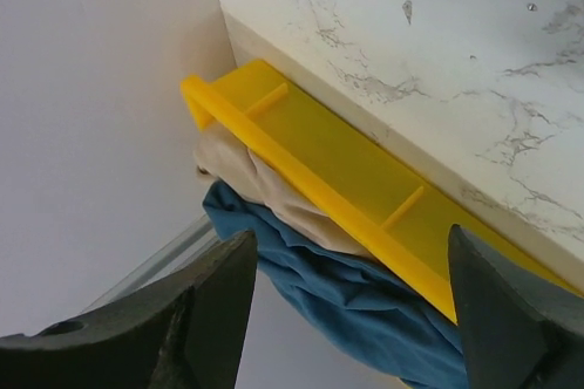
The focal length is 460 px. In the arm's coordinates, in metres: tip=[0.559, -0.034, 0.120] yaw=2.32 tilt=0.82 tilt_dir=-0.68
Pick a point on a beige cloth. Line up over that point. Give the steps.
Beige cloth: at (223, 157)
Going straight down, the gripper lands at: (528, 82)
Gap right in the picture ≈ -0.157 m
Gap up in the picture ≈ -0.130 m
Picture right, in the arm's axes = (cos(yaw), sin(yaw)) = (cos(2.32), sin(2.32)) = (-0.681, 0.732)
Picture up, in the arm's axes = (-sin(yaw), cos(yaw)) = (-0.732, -0.681)
Move = gap right × picture right + gap up × picture up = -0.157 × (-0.681, 0.732) + (-0.130) × (-0.732, -0.681) = (0.202, -0.026) m
Goal = tip + move = (0.559, -0.034) + (0.202, -0.026) = (0.761, -0.060) m
Length of the move = √(0.202² + (-0.026)²) = 0.204 m
Lined up already (within 0.02 m)? 0.204 ≥ 0.02, so no
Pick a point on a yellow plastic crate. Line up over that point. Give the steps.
Yellow plastic crate: at (374, 196)
Going straight down, the gripper lands at: (528, 82)
Gap right in the picture ≈ -0.049 m
Gap up in the picture ≈ -0.102 m
Picture right, in the arm's axes = (cos(yaw), sin(yaw)) = (cos(2.32), sin(2.32)) = (-0.681, 0.732)
Picture up, in the arm's axes = (-sin(yaw), cos(yaw)) = (-0.732, -0.681)
Move = gap right × picture right + gap up × picture up = -0.049 × (-0.681, 0.732) + (-0.102) × (-0.732, -0.681) = (0.108, 0.034) m
Goal = tip + move = (0.559, -0.034) + (0.108, 0.034) = (0.667, 0.000) m
Length of the move = √(0.108² + 0.034²) = 0.113 m
Lined up already (within 0.02 m)? 0.113 ≥ 0.02, so no
